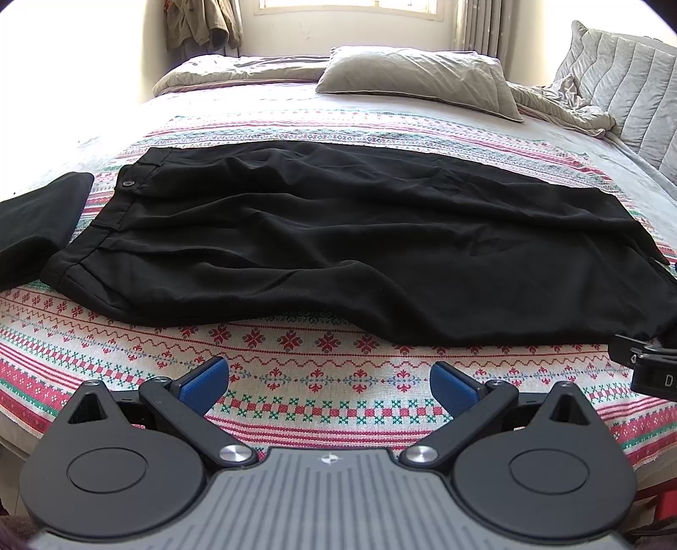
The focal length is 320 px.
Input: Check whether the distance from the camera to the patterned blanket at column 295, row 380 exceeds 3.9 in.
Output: yes
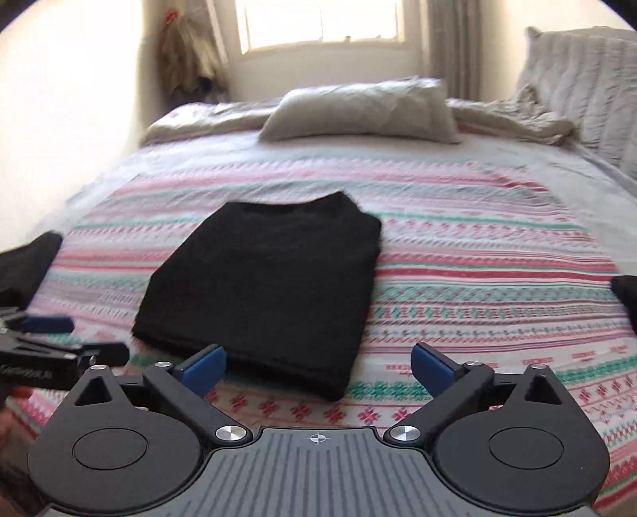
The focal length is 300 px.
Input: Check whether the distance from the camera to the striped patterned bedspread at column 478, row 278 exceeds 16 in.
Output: no
